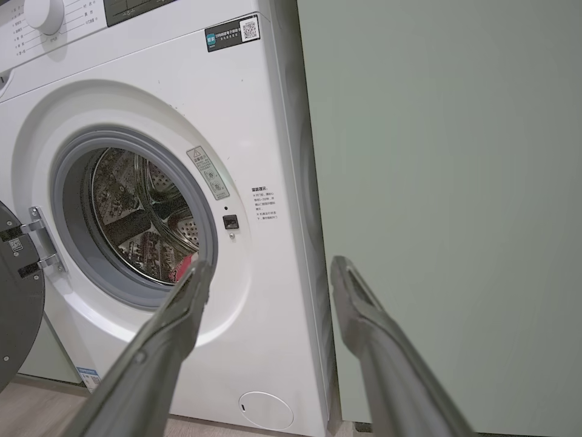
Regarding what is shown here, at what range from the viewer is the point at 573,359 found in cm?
43.0

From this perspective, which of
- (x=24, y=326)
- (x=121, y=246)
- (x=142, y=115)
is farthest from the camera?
(x=121, y=246)

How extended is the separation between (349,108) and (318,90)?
4.2 centimetres

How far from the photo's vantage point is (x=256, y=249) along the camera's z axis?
44.2 centimetres

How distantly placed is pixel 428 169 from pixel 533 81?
0.435ft

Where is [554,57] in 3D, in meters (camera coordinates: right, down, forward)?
(0.269, -0.164, 0.307)

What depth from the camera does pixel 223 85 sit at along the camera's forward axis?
0.364m

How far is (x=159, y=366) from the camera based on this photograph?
0.214 feet

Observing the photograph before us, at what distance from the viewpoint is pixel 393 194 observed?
38.4 centimetres

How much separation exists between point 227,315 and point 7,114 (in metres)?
0.508

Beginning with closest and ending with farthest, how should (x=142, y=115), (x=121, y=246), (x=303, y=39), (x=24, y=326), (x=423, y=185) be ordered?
(x=303, y=39)
(x=423, y=185)
(x=142, y=115)
(x=24, y=326)
(x=121, y=246)

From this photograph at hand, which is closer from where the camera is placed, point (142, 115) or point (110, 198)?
point (142, 115)

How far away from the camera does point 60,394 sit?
0.815 m

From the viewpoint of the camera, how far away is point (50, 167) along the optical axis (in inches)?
19.22

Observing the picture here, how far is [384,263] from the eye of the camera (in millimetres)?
421

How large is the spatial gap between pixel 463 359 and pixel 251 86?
0.493 metres

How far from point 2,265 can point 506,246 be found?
786 millimetres

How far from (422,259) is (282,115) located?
0.264 meters

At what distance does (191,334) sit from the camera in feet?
0.264

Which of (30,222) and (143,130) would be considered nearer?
(143,130)

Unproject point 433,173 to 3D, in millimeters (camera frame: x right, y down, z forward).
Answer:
(170, -54, 368)

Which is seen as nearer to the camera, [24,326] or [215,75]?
[215,75]

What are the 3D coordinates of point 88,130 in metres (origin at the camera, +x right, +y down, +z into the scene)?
(-0.326, -0.142, 0.448)
